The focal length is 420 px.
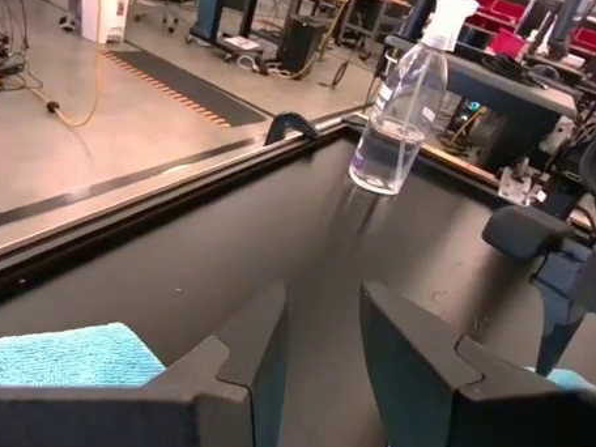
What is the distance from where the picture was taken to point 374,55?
5927 millimetres

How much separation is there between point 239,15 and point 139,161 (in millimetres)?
3625

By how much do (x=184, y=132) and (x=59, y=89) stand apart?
0.811 meters

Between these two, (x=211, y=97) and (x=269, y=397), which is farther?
(x=211, y=97)

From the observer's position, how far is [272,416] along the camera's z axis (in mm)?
76

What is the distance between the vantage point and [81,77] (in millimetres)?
2793

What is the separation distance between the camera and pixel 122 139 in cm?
227.0

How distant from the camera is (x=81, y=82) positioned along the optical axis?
8.899 feet

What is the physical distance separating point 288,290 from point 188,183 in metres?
0.161

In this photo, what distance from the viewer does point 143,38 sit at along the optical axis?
13.095 ft

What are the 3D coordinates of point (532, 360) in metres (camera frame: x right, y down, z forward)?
(0.211, 0.123, 0.383)

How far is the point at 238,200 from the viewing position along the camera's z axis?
458mm

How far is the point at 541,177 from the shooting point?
0.798 m

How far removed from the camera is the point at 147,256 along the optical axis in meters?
0.343

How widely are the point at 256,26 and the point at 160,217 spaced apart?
538.2 centimetres

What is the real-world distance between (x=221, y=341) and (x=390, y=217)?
48.0cm

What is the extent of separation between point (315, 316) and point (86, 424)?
31.7 cm

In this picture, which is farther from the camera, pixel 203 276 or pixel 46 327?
pixel 203 276

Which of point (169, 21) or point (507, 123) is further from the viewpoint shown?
point (169, 21)

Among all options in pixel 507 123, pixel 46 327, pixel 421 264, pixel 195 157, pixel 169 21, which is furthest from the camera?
pixel 169 21

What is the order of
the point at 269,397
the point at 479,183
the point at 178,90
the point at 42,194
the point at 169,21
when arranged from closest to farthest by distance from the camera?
the point at 269,397 → the point at 479,183 → the point at 42,194 → the point at 178,90 → the point at 169,21

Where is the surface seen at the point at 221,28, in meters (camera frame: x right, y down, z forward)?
(-0.875, -2.226, 4.789)

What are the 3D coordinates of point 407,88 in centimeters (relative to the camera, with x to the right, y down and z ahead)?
(13.6, -16.9, 53.3)
